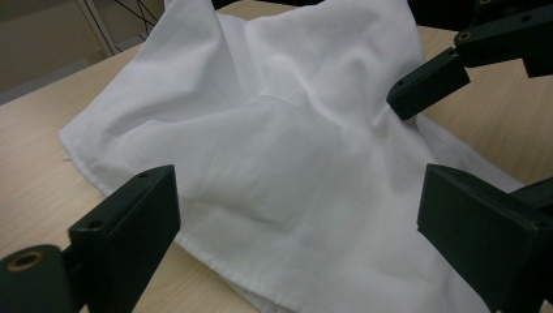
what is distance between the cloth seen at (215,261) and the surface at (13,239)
0.159 meters.

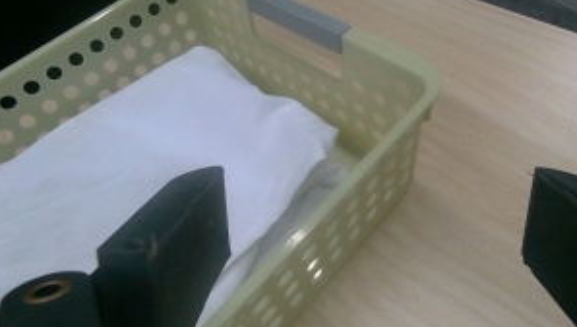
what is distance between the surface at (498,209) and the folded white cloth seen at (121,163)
0.221 meters.

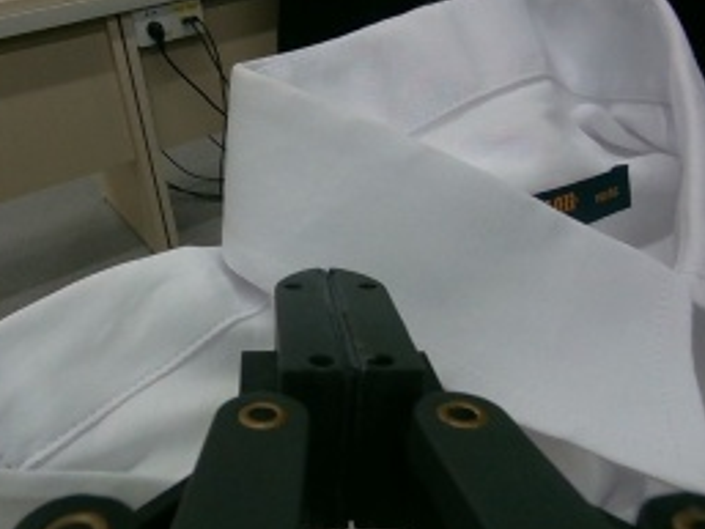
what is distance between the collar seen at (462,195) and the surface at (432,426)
0.048 meters.

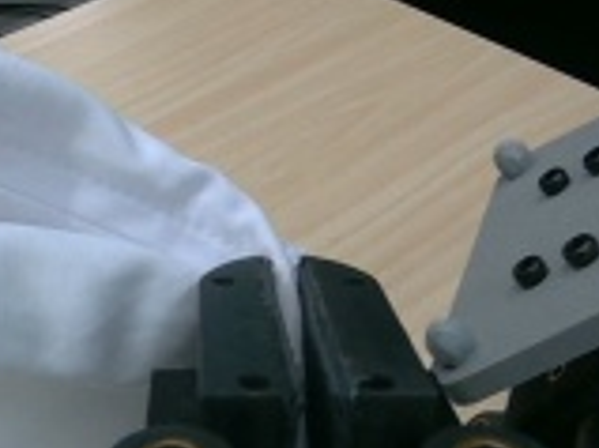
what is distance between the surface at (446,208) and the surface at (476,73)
0.100 meters.

